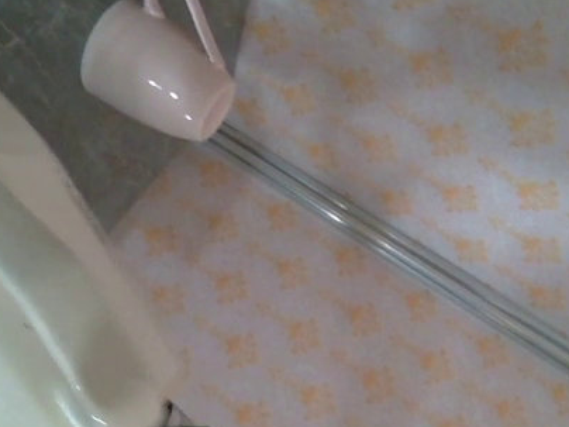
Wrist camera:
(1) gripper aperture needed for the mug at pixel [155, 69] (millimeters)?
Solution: roughly 110 mm
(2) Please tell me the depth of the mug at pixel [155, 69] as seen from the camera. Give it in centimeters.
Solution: Roughly 40.5 cm.
